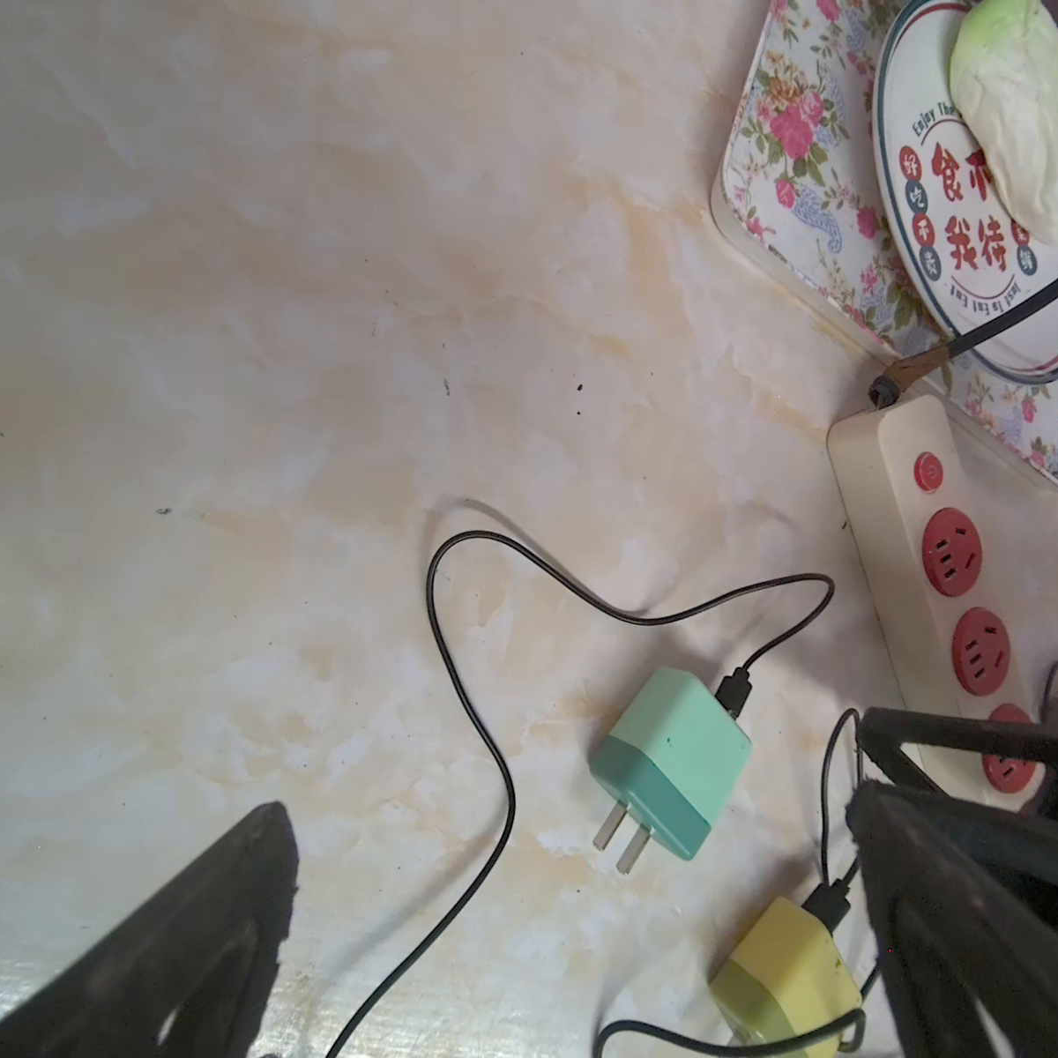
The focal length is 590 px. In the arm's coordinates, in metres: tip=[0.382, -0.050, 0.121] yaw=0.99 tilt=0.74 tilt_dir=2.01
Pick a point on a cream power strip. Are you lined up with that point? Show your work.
Cream power strip: pixel (897, 514)
Spot straight below the gripper: (425, 725)
Error right in the image ≈ 0.195 m
Error up in the image ≈ 0.071 m
Image right, in the arm's axes = (cos(yaw), sin(yaw)) = (cos(0.99), sin(0.99)) = (0.549, 0.836)
Image up, in the arm's axes = (-sin(yaw), cos(yaw)) = (-0.836, 0.549)
Move = error right · image right + error up · image up = 0.195 · (0.549, 0.836) + 0.071 · (-0.836, 0.549) = (0.048, 0.202) m
Goal = tip + move = (0.382, -0.050) + (0.048, 0.202) = (0.430, 0.152) m
Length of the move = √(0.048² + 0.202²) = 0.208 m
Lined up (within 0.02 m)? 0.208 ≥ 0.02, so no
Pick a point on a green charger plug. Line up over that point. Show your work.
Green charger plug: pixel (668, 762)
Spot straight below the gripper: (425, 725)
Error right in the image ≈ 0.076 m
Error up in the image ≈ -0.014 m
Image right, in the arm's axes = (cos(yaw), sin(yaw)) = (cos(0.99), sin(0.99)) = (0.549, 0.836)
Image up, in the arm's axes = (-sin(yaw), cos(yaw)) = (-0.836, 0.549)
Move = error right · image right + error up · image up = 0.076 · (0.549, 0.836) + (-0.014) · (-0.836, 0.549) = (0.053, 0.056) m
Goal = tip + move = (0.382, -0.050) + (0.053, 0.056) = (0.435, 0.006) m
Length of the move = √(0.053² + 0.056²) = 0.077 m
Already lined up (within 0.02 m)? 0.077 ≥ 0.02, so no
